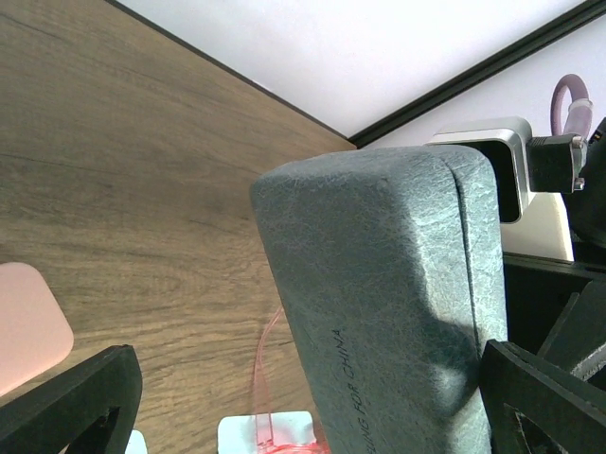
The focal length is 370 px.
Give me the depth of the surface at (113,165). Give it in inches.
13.4 inches.

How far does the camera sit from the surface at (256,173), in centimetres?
51.8 centimetres.

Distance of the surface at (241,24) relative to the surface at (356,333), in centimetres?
54.8 centimetres.

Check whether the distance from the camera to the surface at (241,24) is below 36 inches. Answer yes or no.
Yes.

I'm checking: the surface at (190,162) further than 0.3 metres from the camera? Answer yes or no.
Yes.

